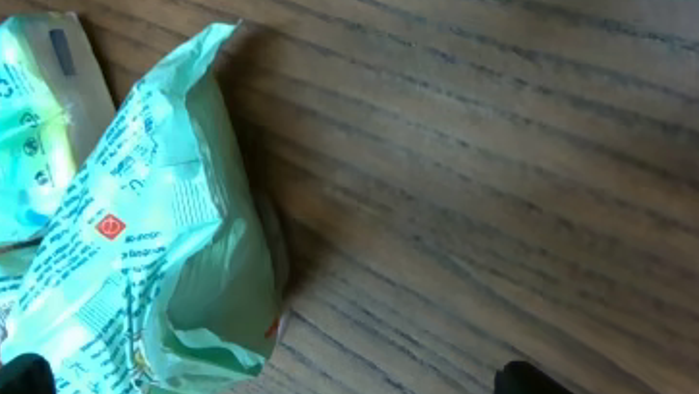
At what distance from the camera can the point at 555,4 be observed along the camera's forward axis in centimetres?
13.2

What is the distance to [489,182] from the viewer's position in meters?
0.144

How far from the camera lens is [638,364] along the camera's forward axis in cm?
14.4

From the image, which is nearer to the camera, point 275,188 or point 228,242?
point 228,242

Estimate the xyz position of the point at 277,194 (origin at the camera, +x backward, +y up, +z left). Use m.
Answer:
(-0.159, 0.001, 0.019)

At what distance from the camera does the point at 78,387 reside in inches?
5.99

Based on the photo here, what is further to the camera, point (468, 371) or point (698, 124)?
point (468, 371)

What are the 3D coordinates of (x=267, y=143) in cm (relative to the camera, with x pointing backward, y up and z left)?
(-15.6, 1.3, 2.1)

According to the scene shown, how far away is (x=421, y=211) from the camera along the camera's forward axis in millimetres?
150

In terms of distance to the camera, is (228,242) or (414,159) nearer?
(228,242)

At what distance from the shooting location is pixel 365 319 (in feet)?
0.525

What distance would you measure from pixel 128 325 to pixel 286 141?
0.057 meters

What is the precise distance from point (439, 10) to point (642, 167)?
0.053 m

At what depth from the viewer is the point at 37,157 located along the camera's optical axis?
0.477ft

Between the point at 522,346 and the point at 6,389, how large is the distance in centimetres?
11.1

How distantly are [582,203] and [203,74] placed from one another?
85 mm

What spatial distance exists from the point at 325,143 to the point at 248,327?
0.166 feet

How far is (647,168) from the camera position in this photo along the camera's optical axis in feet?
0.442

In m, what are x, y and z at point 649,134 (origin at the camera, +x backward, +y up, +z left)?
(-0.133, 0.013, -0.061)

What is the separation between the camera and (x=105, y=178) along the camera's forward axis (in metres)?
0.130

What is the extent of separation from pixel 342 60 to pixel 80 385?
0.335ft
